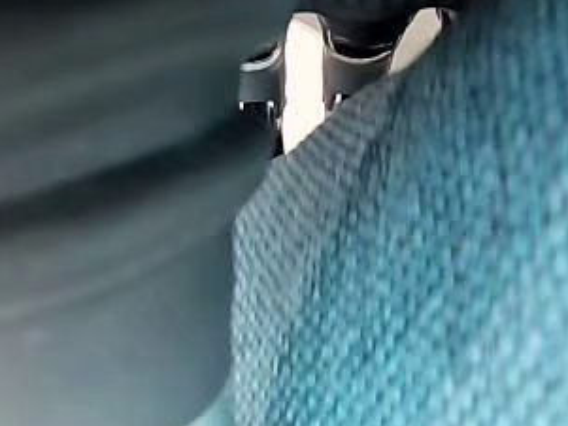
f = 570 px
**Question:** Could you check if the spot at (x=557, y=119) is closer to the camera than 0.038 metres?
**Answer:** No.

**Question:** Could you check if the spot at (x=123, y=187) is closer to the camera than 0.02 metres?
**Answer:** No.

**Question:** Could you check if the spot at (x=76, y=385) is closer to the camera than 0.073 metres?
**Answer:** Yes.

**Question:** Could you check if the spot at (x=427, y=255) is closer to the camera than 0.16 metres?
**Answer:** Yes.

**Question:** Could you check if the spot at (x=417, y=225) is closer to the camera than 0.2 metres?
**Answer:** Yes.

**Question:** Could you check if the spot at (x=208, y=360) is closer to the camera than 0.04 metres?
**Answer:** No.

